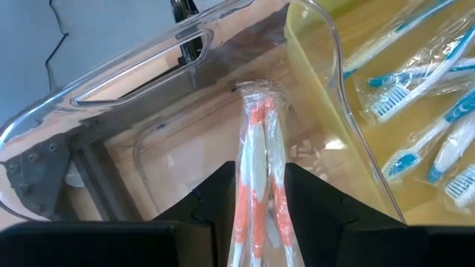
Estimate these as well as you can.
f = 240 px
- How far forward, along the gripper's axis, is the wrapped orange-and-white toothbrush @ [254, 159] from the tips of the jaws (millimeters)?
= 64
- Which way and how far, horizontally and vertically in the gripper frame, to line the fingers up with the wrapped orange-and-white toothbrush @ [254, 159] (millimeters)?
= right: 1, down: 21
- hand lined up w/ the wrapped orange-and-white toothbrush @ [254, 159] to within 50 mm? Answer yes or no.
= yes
